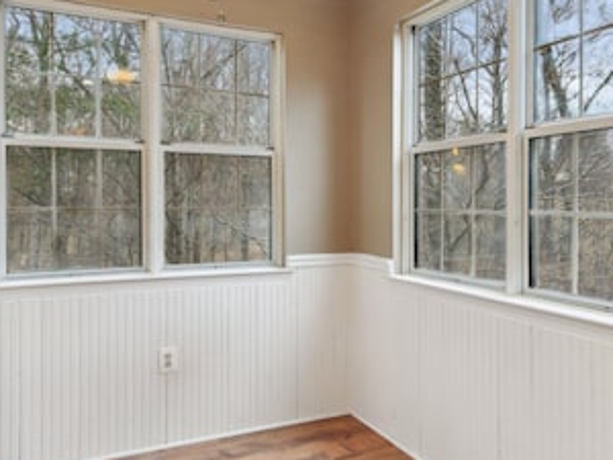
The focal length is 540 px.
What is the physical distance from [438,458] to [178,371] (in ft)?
4.64

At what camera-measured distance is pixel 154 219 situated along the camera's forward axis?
9.64 feet

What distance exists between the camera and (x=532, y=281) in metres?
2.34

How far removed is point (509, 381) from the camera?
7.56 feet

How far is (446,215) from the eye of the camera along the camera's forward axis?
111 inches

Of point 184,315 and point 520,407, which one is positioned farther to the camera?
point 184,315

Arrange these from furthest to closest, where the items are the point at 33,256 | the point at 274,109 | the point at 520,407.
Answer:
1. the point at 274,109
2. the point at 33,256
3. the point at 520,407

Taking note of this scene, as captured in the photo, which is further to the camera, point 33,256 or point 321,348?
point 321,348

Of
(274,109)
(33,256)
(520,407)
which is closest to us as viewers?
(520,407)

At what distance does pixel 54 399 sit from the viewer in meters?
2.72

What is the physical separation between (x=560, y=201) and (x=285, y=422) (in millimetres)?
2018

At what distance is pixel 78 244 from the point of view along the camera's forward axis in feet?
9.28

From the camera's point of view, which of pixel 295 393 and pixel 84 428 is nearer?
pixel 84 428

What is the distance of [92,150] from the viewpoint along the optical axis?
2823 millimetres

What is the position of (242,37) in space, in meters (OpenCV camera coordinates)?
(-0.39, -1.15, 3.13)

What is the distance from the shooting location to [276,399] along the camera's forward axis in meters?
3.25

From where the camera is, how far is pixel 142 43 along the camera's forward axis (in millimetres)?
2879

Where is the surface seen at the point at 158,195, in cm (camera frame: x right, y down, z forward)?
(-82, -20, 294)

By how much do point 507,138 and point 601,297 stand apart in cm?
76

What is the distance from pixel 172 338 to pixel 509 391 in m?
1.70

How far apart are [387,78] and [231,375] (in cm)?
192

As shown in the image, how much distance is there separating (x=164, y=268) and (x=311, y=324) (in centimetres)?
96

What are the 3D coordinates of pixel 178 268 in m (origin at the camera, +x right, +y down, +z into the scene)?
(-0.72, 0.21, 3.04)
